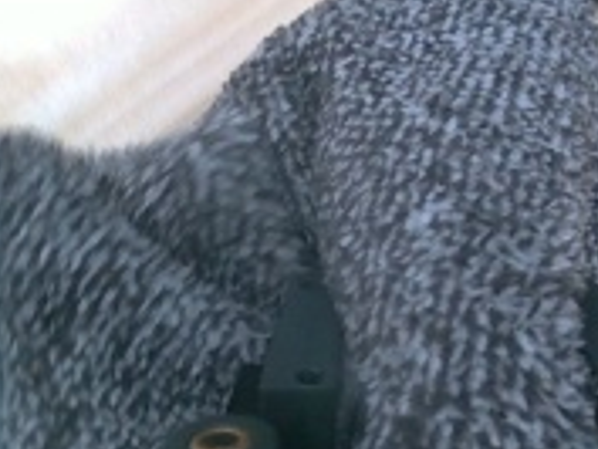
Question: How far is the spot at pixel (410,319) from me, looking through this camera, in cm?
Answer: approximately 7.5 centimetres

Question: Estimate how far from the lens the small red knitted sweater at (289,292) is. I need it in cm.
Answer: I can't find the small red knitted sweater in this picture.

